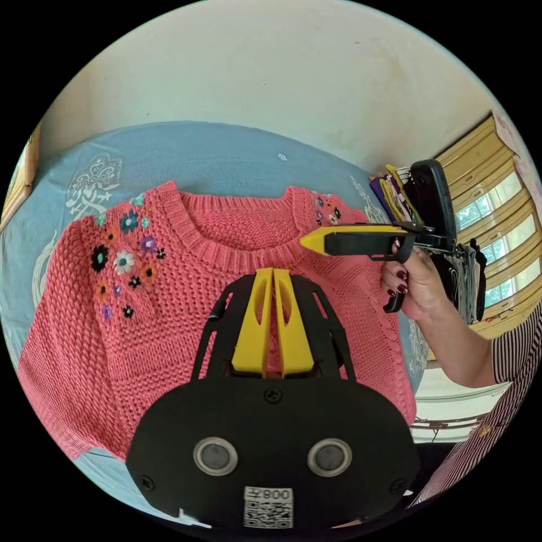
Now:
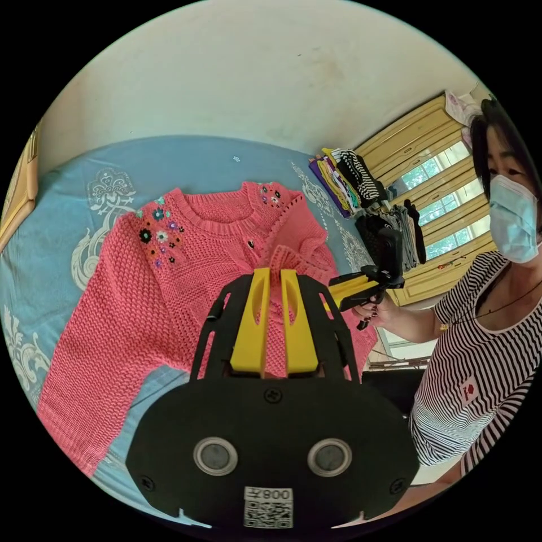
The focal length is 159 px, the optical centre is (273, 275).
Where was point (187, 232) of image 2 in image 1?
[170, 261]
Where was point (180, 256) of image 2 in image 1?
[146, 307]
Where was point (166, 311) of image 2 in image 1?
[111, 396]
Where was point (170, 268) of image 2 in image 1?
[122, 327]
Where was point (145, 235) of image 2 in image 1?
[100, 257]
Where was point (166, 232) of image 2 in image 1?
[133, 254]
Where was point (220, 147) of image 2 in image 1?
[261, 140]
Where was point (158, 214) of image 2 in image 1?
[130, 222]
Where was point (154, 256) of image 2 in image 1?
[104, 299]
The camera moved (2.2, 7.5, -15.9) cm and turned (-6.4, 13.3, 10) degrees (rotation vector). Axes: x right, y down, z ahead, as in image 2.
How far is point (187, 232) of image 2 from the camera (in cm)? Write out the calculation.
In image 1: (170, 261)
Lens distortion: too large to triangulate
Estimated depth ≈ 27.5 cm
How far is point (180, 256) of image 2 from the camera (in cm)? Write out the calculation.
In image 1: (146, 307)
Lens distortion: too large to triangulate
Estimated depth ≈ 25.4 cm
